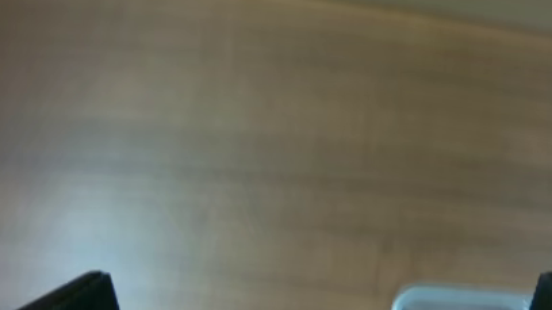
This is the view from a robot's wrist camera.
The photo places pixel (280, 20) at a depth of 20.2 inches.
The distance between the lens and pixel (439, 18) is 20.2 inches.
The photo places pixel (183, 307) at a depth of 15.3 inches.
Seen from the camera, pixel (87, 214) lies at a depth of 16.7 inches.
